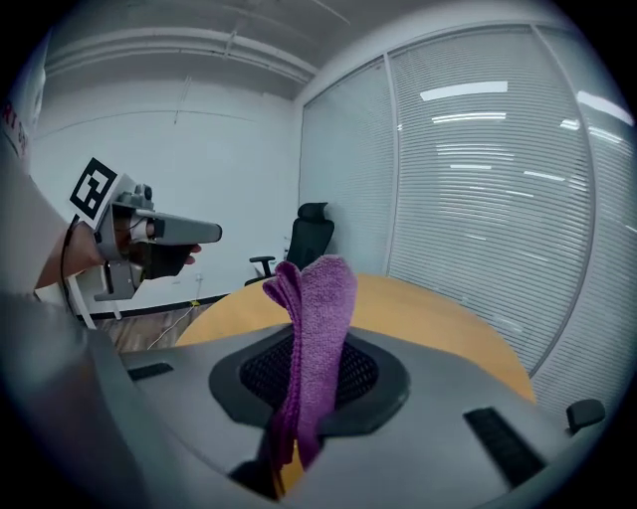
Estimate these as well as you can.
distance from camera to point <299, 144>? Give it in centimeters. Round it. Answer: 159 cm
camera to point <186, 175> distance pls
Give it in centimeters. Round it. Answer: 115 cm
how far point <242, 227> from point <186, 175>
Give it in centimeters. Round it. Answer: 84 cm
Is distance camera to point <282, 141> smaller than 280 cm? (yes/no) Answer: Yes
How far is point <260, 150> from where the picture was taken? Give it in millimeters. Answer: 1489 mm
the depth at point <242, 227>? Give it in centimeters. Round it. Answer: 163 cm
